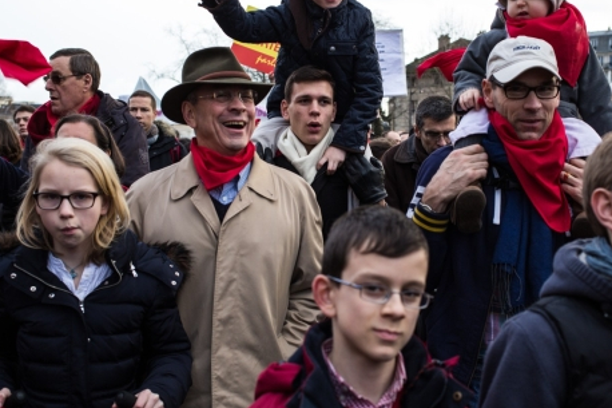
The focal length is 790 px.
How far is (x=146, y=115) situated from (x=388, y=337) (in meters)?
7.91

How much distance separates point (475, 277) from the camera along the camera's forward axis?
325 centimetres

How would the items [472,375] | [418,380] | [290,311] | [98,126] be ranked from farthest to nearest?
[98,126] > [290,311] > [472,375] > [418,380]

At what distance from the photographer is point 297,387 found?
7.96 feet

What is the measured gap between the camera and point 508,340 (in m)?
2.24

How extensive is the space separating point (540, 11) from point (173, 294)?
7.37ft

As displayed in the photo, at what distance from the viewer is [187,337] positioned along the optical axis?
3546mm

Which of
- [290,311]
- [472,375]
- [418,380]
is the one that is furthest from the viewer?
[290,311]

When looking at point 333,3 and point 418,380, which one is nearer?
point 418,380

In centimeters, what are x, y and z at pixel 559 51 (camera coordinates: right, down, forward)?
(120, -72, 368)

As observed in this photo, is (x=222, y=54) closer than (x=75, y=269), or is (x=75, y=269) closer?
(x=75, y=269)

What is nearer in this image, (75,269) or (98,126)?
(75,269)

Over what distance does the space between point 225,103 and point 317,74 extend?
39.1 inches

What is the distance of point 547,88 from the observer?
3.27 m

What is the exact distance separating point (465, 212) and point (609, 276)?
3.14 ft

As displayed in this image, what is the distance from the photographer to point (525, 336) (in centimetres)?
219

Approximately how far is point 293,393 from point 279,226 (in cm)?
134

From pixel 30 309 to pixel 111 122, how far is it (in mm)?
2661

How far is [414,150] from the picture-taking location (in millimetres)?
6626

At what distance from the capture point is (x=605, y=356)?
215 cm

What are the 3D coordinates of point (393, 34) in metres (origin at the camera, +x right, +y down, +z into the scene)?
(1.26, -2.45, 11.26)

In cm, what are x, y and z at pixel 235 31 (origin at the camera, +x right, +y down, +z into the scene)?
(-42, -103, 470)

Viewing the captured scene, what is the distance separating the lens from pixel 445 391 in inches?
95.7
